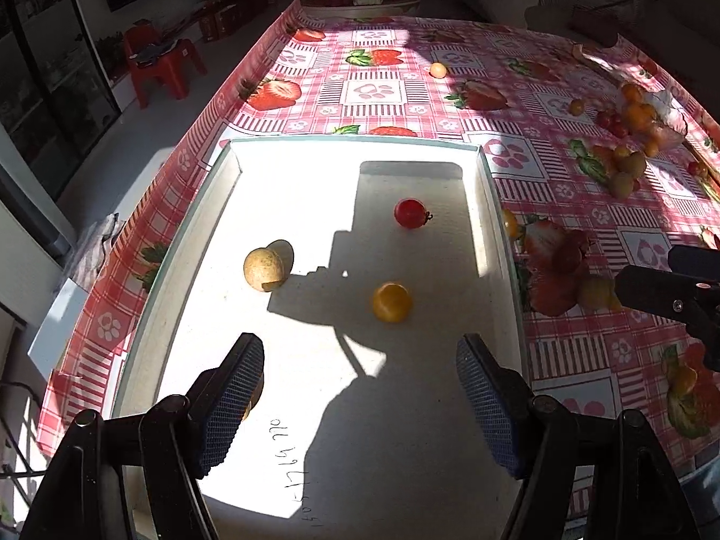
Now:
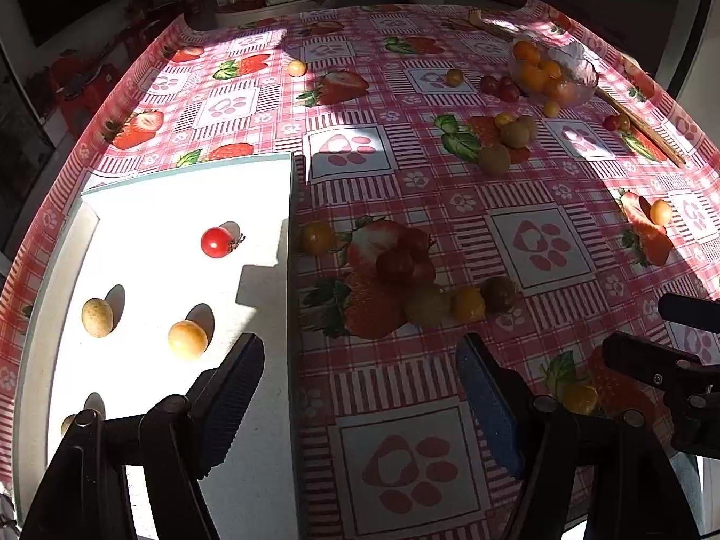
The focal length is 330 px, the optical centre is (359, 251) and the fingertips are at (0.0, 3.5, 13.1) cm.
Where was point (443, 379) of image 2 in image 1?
[600, 354]
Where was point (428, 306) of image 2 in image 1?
[593, 295]
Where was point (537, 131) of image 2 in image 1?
[644, 167]
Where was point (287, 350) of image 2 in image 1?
[516, 323]
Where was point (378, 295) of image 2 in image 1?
[549, 281]
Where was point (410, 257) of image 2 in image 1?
[580, 254]
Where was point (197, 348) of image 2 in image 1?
[403, 313]
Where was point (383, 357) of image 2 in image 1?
[560, 332]
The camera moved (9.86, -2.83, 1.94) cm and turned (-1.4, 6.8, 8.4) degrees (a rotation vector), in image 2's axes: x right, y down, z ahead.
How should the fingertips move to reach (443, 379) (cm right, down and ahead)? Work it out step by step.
Match in image 1: (600, 354)
Lens distortion: too large to triangulate
Estimated depth ≈ 16.5 cm
Right of the camera ≈ 4.5 cm
Down from the camera ≈ 6.9 cm
Offset = (right, down, depth) - fingertips = (4.5, 6.9, 16.5) - (0.0, 3.5, 13.1) = (4.5, 3.4, 3.4) cm
Would the fingertips close on that exact spot? no
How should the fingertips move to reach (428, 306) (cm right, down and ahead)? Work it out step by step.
Match in image 1: (593, 295)
Lens distortion: too large to triangulate
Estimated depth ≈ 16.7 cm
Right of the camera ≈ 3.6 cm
Down from the camera ≈ 2.9 cm
Offset = (right, down, depth) - fingertips = (3.6, 2.9, 16.7) - (0.0, 3.5, 13.1) = (3.6, -0.6, 3.6) cm
Would the fingertips close on that exact spot? no
